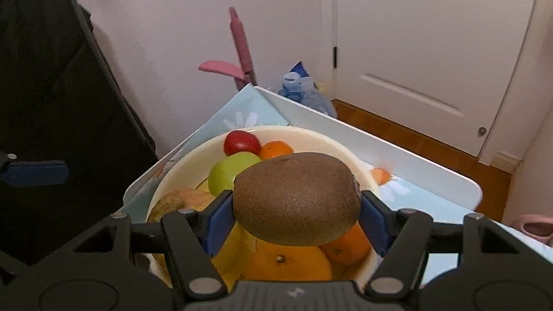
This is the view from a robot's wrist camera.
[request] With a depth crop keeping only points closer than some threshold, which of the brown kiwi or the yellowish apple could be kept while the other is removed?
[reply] the brown kiwi
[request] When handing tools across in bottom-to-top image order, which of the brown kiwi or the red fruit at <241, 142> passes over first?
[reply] the brown kiwi
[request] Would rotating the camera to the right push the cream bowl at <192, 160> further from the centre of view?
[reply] yes
